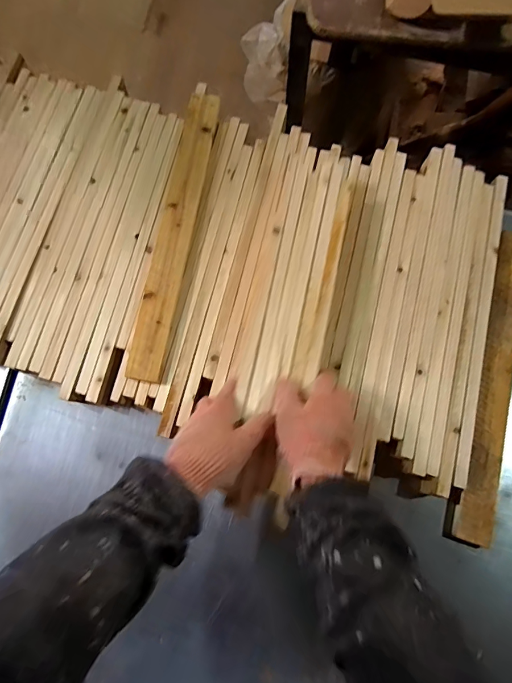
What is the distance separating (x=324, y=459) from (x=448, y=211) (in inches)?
18.17

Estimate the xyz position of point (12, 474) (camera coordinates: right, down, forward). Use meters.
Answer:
(-0.365, 0.199, 0.583)

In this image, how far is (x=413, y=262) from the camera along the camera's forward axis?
626 millimetres

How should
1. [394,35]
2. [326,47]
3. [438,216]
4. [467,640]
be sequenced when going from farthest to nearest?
1. [326,47]
2. [394,35]
3. [438,216]
4. [467,640]

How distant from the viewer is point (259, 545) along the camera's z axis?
0.555m

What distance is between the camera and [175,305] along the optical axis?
0.597 meters

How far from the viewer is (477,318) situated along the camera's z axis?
1.963 ft

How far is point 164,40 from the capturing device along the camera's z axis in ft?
5.618

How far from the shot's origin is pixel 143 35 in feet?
5.616

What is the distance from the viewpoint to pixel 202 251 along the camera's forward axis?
62.6cm

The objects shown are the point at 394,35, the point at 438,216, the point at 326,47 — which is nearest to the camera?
the point at 438,216

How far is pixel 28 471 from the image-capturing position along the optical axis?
58.6 centimetres

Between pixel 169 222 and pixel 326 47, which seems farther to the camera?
pixel 326 47

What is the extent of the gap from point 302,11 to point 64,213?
62.3cm

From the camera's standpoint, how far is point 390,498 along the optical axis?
1.874 ft

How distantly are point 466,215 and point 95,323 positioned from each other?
23.90 inches

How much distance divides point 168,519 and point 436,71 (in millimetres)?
1647

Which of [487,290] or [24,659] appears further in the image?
[487,290]

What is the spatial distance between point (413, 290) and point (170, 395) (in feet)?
1.309

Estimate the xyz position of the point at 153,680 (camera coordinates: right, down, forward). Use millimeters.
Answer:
(-139, 459, 520)

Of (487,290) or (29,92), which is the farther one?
(29,92)

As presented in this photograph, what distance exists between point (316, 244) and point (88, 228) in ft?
1.185

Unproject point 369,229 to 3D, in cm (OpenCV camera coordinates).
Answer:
(18.1, -17.8, 64.1)
